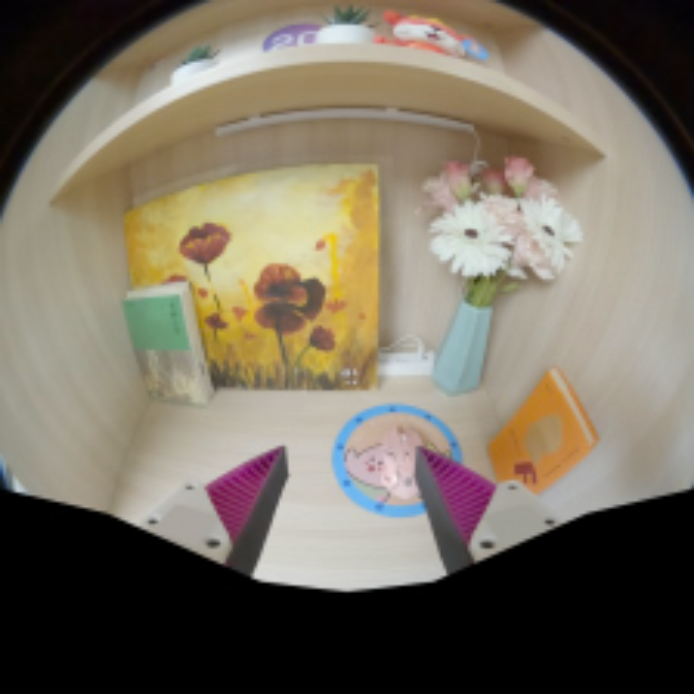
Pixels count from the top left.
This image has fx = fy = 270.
Could you estimate how far pixel (193,333) is from the camera, in inches? Return JSON. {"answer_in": 17.2}
What's the distance to pixel (131,230) from the camera position, in inches? Return JSON. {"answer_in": 14.3}
Guess how far pixel (277,144) is from the lens. Report lengths in inches. Return JSON. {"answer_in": 13.2}
Compared with pixel (512,147), is pixel (261,404) farther from the camera? Return JSON. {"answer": true}
Quick check: how far is pixel (512,147) from pixel (131,230), in inches? Return JSON. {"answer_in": 28.5}
I want to know how far pixel (481,159) is from pixel (193,333). Report lengths in inches. Return JSON. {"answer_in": 23.7}
Could you estimate how far pixel (450,447) is from the camera, in inches? Return JSON. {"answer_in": 16.5}
